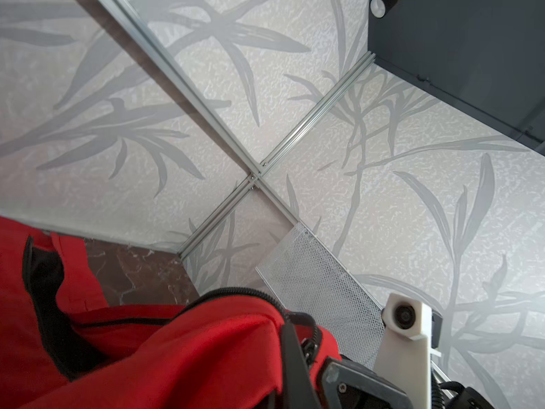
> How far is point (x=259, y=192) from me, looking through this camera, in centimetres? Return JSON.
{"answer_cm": 84.1}
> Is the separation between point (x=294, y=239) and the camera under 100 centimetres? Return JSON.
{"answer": true}
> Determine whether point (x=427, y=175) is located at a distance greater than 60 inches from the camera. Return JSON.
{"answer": false}
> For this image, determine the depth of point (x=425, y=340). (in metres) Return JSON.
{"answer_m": 0.198}
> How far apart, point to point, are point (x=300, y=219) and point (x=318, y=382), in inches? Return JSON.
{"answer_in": 23.6}
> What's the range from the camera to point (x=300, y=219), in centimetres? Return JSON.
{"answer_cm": 74.1}
